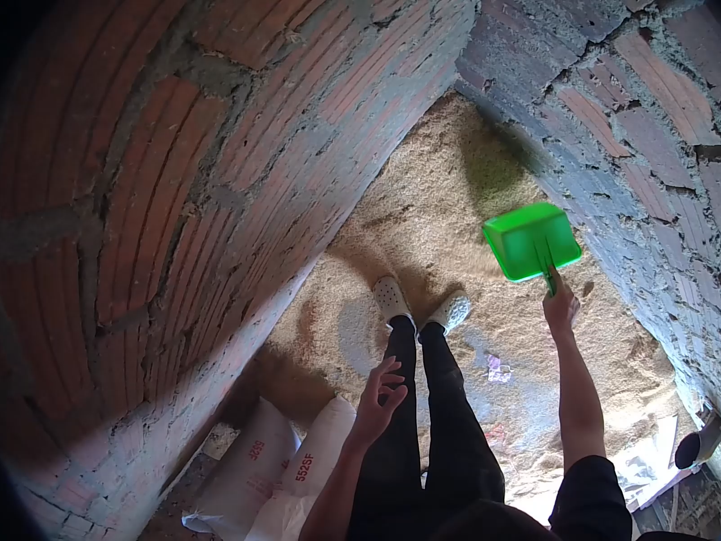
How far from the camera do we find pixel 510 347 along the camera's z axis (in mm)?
1135

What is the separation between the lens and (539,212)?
23.21 inches

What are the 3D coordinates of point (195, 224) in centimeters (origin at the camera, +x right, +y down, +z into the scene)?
(-13.3, -3.7, 19.1)

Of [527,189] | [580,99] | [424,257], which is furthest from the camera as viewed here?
[424,257]

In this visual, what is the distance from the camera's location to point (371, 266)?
1104 millimetres

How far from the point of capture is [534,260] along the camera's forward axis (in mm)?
591

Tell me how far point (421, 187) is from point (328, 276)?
21.63 inches

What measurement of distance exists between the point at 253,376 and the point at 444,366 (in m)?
1.164

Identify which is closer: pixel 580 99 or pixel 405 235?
pixel 580 99

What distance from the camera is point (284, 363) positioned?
55.23 inches

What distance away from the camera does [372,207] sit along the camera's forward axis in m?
0.859

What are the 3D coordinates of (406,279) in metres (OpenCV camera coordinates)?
(0.189, 0.036, 1.135)

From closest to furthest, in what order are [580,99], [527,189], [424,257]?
[580,99] → [527,189] → [424,257]

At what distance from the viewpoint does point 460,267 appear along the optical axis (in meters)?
1.018

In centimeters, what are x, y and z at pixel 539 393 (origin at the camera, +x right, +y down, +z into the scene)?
(97.2, 68.0, 117.0)

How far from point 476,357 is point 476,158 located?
898 mm

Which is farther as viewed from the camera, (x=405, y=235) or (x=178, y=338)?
(x=405, y=235)

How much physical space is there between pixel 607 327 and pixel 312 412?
169.9cm

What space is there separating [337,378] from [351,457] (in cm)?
97.6

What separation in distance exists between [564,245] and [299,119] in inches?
26.31

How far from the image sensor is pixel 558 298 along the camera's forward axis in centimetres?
51.2

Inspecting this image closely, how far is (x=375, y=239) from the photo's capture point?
0.980 meters
